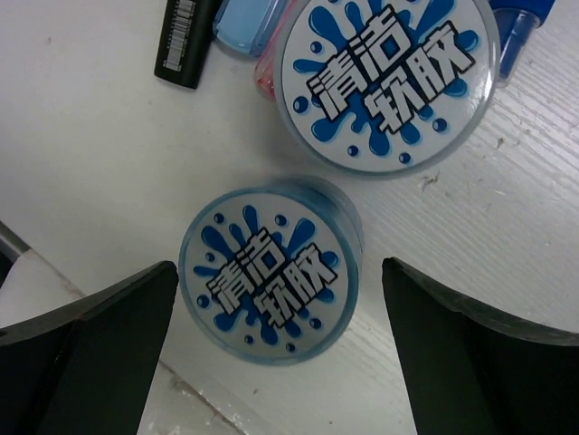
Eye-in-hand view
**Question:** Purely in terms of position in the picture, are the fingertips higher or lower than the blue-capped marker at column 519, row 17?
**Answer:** lower

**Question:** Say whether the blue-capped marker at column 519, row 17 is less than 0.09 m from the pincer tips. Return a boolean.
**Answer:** false

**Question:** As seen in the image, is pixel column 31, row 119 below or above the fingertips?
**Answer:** above

